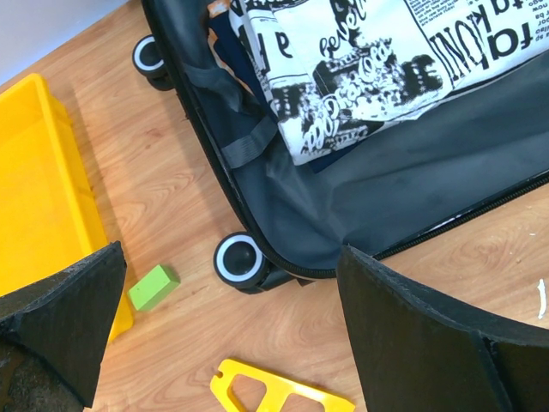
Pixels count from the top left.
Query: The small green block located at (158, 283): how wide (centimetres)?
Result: approximately 3.2 centimetres
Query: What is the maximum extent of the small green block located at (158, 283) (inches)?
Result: approximately 2.1 inches
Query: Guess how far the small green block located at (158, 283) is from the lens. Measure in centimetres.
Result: approximately 39.3 centimetres
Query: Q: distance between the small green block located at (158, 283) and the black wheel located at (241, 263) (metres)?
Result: approximately 0.105 metres
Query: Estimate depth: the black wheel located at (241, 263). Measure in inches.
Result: approximately 13.5 inches
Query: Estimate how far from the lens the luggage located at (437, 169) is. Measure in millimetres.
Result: approximately 313 millimetres
